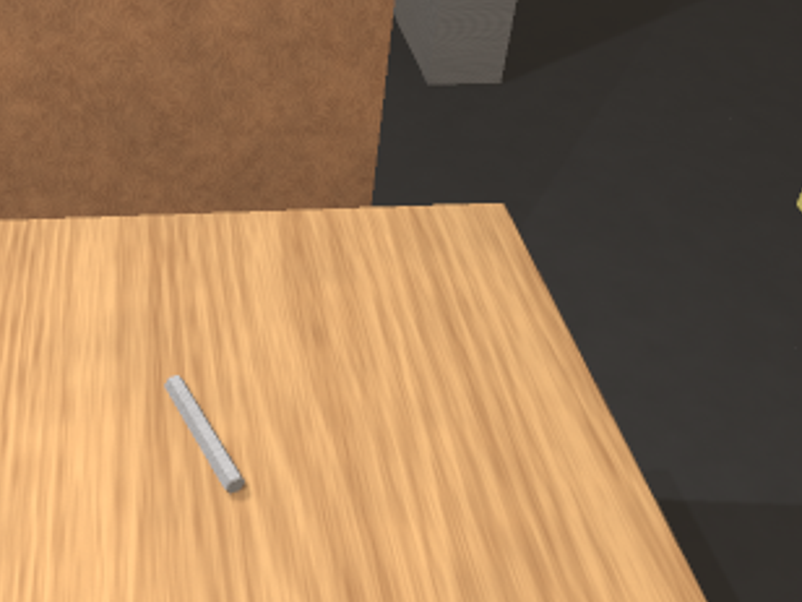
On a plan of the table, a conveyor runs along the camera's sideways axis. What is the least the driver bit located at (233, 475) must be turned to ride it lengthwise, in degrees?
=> 58 deg
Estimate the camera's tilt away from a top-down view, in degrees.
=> 51 deg
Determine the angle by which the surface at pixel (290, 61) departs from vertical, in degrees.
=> 0 deg
